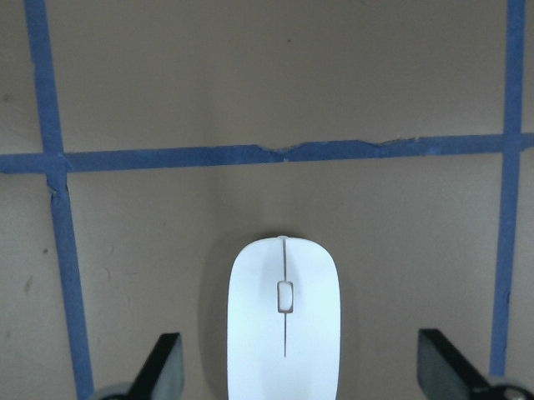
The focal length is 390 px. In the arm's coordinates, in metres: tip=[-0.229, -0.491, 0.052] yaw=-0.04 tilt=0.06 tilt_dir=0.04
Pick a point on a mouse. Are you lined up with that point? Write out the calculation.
Mouse: at (284, 303)
Going straight down, the gripper lands at: (288, 307)
Gap right in the picture: about -0.002 m
Gap up in the picture: about 0.002 m
Picture right, in the arm's axes = (cos(yaw), sin(yaw)) = (cos(-0.04), sin(-0.04)) = (0.999, -0.040)
Picture up, in the arm's axes = (-sin(yaw), cos(yaw)) = (0.040, 0.999)
Move = gap right * picture right + gap up * picture up = -0.002 * (0.999, -0.040) + 0.002 * (0.040, 0.999) = (-0.002, 0.002) m
New position = tip + move = (-0.229, -0.491) + (-0.002, 0.002) = (-0.231, -0.489) m
Distance to move = sqrt((-0.002)^2 + 0.002^2) = 0.003 m
Lined up (within 0.02 m)? 0.003 < 0.02, so yes
